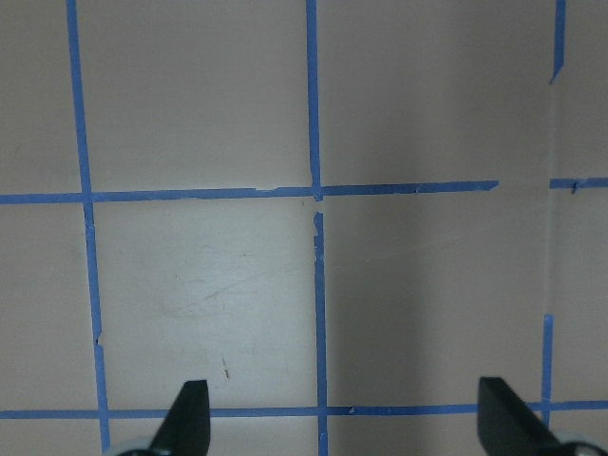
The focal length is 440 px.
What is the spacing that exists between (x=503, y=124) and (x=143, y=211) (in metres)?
0.378

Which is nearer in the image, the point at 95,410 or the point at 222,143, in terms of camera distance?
the point at 222,143

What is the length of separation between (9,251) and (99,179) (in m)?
0.127

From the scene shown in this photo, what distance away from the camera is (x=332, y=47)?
0.438m

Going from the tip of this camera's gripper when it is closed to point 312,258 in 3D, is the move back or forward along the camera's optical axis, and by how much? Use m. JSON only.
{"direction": "forward", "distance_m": 0.302}

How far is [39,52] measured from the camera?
444 millimetres

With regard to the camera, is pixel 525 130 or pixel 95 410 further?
pixel 95 410

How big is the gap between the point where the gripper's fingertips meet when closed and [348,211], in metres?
0.307

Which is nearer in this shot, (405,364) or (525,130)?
(525,130)

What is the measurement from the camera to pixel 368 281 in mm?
463

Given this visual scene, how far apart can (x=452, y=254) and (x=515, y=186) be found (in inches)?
3.64

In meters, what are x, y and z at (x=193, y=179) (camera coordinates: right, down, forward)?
(-0.117, -0.052, 0.455)

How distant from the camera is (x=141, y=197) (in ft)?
1.504

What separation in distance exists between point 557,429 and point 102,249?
526 millimetres

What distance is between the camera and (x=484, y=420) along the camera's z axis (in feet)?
0.459

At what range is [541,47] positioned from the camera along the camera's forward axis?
432 mm

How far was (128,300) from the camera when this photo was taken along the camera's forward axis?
471mm

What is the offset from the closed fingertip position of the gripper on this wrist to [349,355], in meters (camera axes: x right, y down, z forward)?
(0.033, 0.078, 0.313)

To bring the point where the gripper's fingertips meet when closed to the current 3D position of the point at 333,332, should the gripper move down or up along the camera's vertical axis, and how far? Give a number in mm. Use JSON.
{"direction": "down", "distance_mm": 52}

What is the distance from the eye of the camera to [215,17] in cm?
43.7

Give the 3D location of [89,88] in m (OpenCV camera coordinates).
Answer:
(-0.220, -0.143, 0.447)

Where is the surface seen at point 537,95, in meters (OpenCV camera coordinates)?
(0.229, -0.134, 0.438)

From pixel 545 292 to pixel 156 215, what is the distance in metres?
0.414

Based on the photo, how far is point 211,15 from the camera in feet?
1.433

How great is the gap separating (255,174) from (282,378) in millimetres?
221
